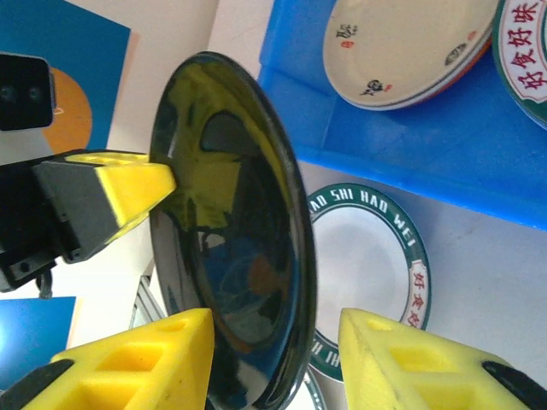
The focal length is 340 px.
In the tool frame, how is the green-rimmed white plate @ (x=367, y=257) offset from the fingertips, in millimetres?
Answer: Right: 84 mm, down: 107 mm and forward: 182 mm.
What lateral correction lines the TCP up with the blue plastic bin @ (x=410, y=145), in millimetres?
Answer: Right: 115 mm.
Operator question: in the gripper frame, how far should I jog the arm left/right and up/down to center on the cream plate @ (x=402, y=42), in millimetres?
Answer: Right: 106 mm and up: 69 mm.
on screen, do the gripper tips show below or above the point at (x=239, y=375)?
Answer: Above.
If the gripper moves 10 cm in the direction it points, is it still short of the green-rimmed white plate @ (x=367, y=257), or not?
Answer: Yep.
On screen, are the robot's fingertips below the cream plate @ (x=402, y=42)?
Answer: Yep.
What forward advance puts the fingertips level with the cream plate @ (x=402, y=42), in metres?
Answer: 0.246 m.
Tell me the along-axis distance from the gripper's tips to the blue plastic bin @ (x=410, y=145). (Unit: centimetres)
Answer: 21.1 cm.
